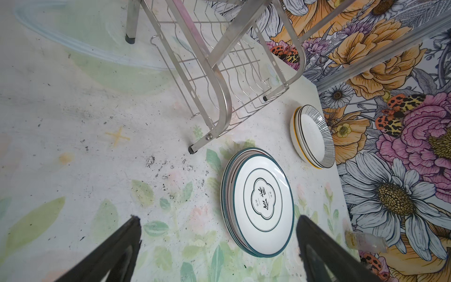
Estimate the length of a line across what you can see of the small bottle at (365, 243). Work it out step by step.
Real size ≈ 5.5 cm
Edges: (364, 251), (368, 233)
Apparent size = sqrt((368 - 364)^2 + (251 - 233)^2) = 18 px
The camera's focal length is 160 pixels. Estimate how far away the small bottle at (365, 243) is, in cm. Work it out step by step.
Depth = focal length * real size / apparent size = 160 * 5.5 / 18 = 48.9 cm
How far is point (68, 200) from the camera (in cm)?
19.3
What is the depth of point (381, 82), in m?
0.650
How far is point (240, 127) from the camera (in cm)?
40.4
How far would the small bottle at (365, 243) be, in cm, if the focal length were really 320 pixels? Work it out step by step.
Depth = focal length * real size / apparent size = 320 * 5.5 / 18 = 97.8 cm
